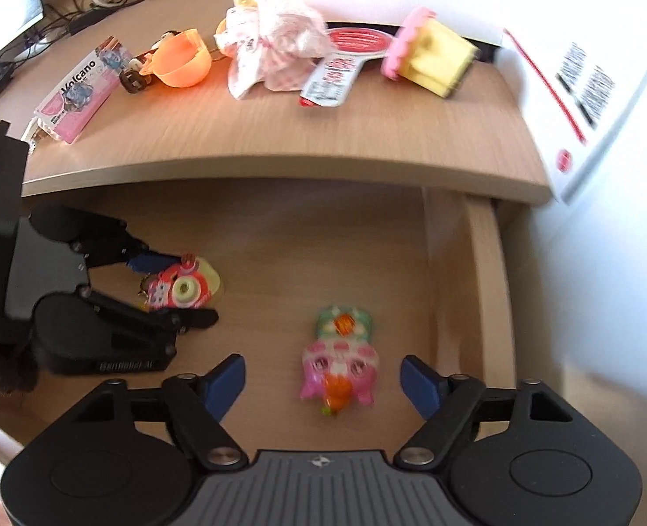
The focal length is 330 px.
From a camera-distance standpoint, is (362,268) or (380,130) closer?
(380,130)

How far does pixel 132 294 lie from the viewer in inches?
10.21

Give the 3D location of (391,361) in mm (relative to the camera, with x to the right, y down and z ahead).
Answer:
(49, 71, 225)

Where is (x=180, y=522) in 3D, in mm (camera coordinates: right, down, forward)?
(-23, 40, 35)

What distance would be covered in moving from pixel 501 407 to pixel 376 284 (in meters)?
0.179

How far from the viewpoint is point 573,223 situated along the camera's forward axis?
0.147 m

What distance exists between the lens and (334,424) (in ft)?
0.687

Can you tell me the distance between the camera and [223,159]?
0.570ft

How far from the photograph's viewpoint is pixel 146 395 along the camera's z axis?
76 millimetres

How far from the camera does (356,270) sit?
0.844 ft

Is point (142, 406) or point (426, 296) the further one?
point (426, 296)

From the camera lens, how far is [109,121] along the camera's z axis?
0.679 ft

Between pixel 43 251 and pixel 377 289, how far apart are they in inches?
9.26

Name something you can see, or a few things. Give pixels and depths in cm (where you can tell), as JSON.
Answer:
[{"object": "desktop", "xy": [273, 140], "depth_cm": 17.5}, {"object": "orange bowl", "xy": [184, 61], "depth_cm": 20.8}, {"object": "open drawer", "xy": [317, 249], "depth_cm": 26.7}, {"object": "yellow-pink toy", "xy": [431, 52]}, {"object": "white box", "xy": [580, 96]}, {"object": "Volcano pack", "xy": [76, 96], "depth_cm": 18.9}]

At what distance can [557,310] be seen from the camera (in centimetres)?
16.0

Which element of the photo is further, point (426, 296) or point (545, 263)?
point (426, 296)

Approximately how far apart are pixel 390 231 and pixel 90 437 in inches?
10.02

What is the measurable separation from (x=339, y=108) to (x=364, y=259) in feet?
0.400
